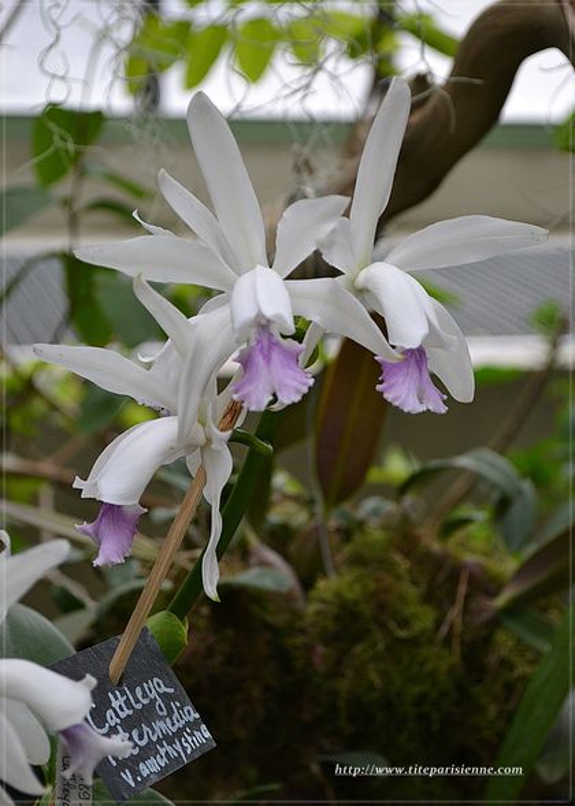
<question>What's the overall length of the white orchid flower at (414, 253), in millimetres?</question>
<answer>110</answer>
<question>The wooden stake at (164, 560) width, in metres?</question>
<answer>0.005</answer>
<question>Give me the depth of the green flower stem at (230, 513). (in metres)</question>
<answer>0.565</answer>
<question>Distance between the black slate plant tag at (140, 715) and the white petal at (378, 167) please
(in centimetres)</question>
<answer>19.7</answer>
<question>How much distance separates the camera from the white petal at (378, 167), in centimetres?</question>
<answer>54.0</answer>
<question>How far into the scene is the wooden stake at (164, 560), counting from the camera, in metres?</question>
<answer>0.549</answer>
